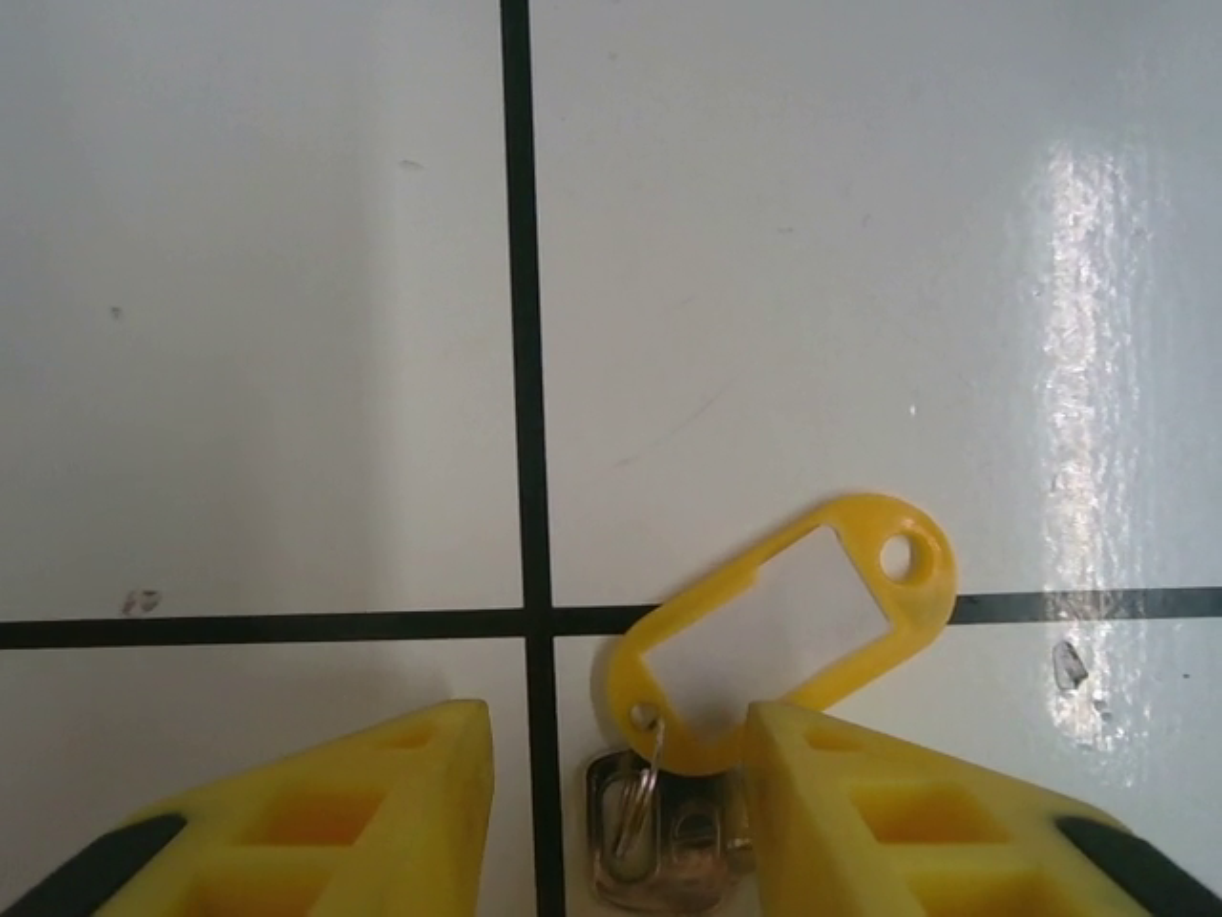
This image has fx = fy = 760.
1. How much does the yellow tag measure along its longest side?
49 millimetres
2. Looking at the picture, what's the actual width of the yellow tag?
22 millimetres
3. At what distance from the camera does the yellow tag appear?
99 millimetres
